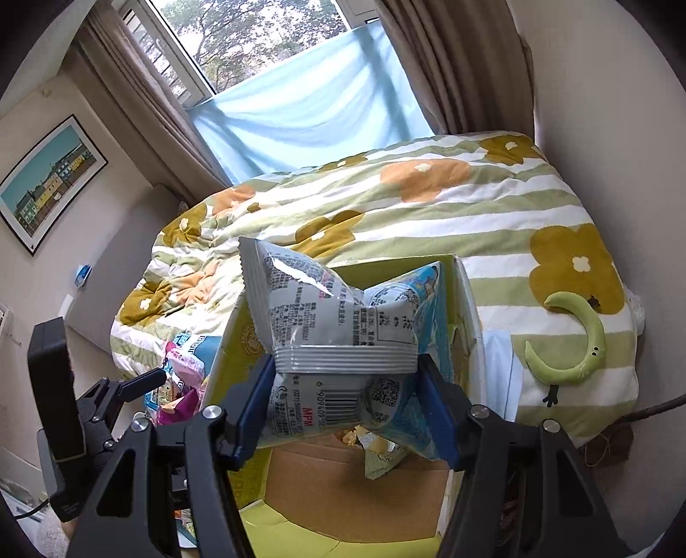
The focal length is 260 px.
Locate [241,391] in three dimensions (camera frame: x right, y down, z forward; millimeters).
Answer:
(-37, 35, 84)

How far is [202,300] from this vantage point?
0.942 meters

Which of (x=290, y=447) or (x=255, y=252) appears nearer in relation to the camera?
(x=255, y=252)

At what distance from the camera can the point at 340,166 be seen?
104.4cm

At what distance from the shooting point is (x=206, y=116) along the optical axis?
111.3cm

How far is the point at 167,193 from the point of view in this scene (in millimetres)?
1346

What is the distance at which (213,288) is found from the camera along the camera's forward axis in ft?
3.090

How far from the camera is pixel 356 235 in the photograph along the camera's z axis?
0.731m

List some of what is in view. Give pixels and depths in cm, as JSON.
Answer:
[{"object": "silver-blue snack packet", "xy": [338, 338], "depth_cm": 9.5}, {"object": "box", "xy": [464, 300], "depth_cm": 19.3}]

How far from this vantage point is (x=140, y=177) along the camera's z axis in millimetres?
1207

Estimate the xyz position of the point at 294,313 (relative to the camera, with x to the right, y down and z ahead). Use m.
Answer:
(-0.019, 0.008, 0.102)

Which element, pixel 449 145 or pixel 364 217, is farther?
pixel 449 145

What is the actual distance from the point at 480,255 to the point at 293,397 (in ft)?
1.888

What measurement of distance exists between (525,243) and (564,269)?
0.117m

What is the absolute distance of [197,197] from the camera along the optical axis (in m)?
1.392

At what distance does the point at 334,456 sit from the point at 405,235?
1.804 ft

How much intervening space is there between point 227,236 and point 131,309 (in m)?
0.583

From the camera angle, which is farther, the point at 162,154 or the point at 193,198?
the point at 193,198
